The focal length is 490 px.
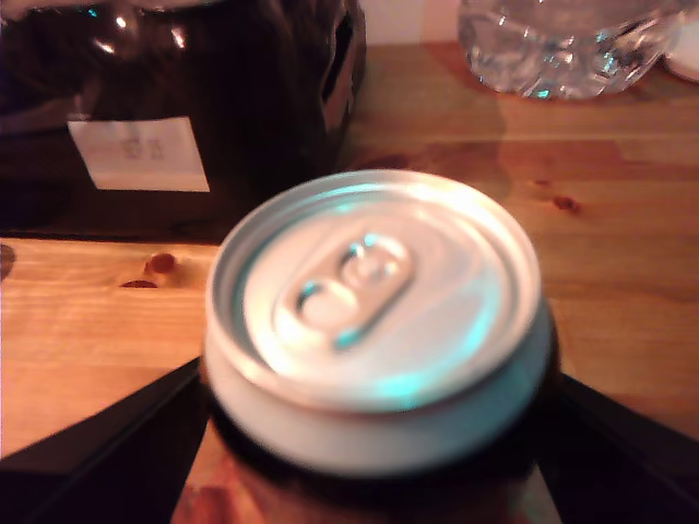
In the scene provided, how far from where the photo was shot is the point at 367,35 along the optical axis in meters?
0.466

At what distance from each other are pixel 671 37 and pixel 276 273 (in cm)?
37.9

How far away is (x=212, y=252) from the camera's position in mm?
264

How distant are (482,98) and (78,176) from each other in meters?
0.276

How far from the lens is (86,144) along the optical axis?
23.5 cm

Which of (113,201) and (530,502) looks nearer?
(530,502)

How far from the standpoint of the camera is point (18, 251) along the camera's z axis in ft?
0.918

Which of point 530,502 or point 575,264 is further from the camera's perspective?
point 575,264

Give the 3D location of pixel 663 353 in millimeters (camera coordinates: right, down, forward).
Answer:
(120, 35, 194)

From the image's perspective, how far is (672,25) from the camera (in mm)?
332

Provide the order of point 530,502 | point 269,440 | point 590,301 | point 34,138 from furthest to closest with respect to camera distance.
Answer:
point 34,138
point 590,301
point 530,502
point 269,440

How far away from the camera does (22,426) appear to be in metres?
0.194

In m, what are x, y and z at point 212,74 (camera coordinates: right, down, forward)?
(-0.060, -0.080, 0.208)

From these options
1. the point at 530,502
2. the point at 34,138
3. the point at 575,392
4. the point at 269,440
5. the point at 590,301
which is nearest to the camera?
the point at 269,440

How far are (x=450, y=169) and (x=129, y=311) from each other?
19.6cm

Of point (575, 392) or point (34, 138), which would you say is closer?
point (575, 392)

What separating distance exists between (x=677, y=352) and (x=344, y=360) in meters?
0.182

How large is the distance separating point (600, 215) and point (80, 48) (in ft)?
0.846

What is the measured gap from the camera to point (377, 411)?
61 mm

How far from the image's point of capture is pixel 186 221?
0.257 meters

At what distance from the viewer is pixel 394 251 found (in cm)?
7.8

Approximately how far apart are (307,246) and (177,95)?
0.164 meters

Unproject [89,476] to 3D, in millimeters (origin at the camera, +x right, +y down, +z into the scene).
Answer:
(-43, 34, 80)
